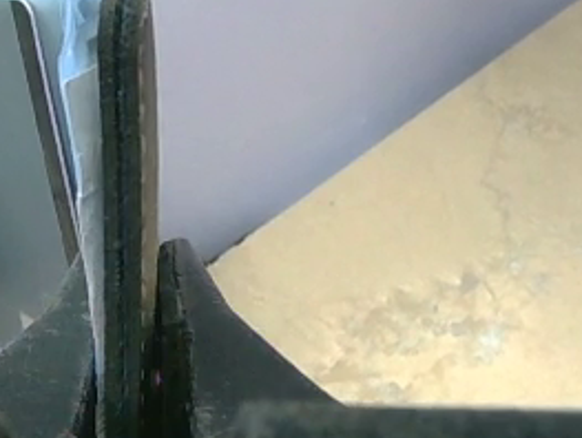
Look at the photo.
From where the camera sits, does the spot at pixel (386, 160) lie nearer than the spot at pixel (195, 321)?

No

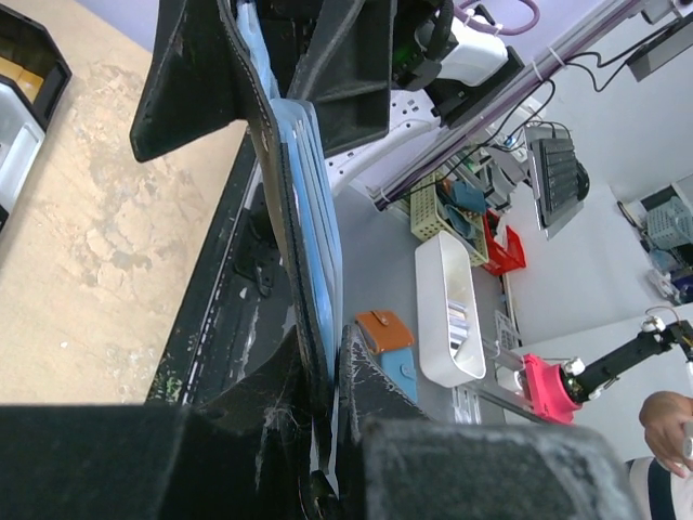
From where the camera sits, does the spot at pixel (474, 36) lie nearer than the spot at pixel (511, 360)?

Yes

